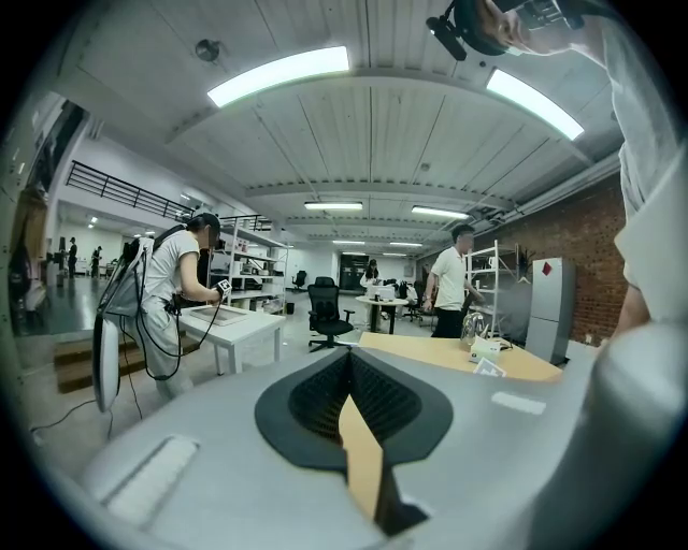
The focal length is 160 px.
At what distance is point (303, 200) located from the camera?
360.0cm

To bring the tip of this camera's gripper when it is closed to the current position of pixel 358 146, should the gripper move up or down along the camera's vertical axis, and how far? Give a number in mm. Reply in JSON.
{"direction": "up", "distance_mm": 1734}

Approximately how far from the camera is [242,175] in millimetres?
2503

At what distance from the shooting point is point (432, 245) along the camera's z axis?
4909mm

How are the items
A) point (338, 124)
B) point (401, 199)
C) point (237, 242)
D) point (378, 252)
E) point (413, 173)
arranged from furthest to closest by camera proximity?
point (378, 252), point (401, 199), point (237, 242), point (413, 173), point (338, 124)

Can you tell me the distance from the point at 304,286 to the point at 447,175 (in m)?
4.991

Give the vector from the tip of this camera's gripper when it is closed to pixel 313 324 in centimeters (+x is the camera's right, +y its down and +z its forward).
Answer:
(-46.1, 70.6, 204.5)

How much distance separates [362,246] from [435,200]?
9.057 feet

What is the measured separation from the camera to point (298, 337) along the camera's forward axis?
2776 millimetres

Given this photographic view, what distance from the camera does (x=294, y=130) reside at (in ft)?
5.269

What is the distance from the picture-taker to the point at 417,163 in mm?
2075

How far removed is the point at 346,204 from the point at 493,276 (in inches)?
143.42

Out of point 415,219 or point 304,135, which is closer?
point 304,135

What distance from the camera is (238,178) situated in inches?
102.53

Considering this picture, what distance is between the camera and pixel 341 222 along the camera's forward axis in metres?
4.634

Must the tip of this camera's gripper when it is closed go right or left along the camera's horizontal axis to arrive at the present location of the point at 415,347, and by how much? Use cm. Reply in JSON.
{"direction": "right", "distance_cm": 38.9}

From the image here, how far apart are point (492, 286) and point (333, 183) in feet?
13.428

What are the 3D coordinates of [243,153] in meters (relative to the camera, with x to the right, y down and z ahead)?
(-1.571, -1.799, 1.917)

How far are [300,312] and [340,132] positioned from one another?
4.302 metres

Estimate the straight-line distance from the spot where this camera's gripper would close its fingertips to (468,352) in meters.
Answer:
0.960

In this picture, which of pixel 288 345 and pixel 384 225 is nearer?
pixel 288 345

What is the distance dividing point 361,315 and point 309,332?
1.797 meters

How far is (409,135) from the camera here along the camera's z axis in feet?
5.206

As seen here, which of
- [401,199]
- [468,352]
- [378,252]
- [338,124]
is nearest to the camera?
[468,352]

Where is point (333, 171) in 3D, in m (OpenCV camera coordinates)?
(-0.210, -1.681, 2.500)

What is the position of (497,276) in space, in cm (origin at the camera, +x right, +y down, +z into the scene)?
(284.4, 12.1, 240.7)

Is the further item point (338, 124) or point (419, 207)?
point (419, 207)
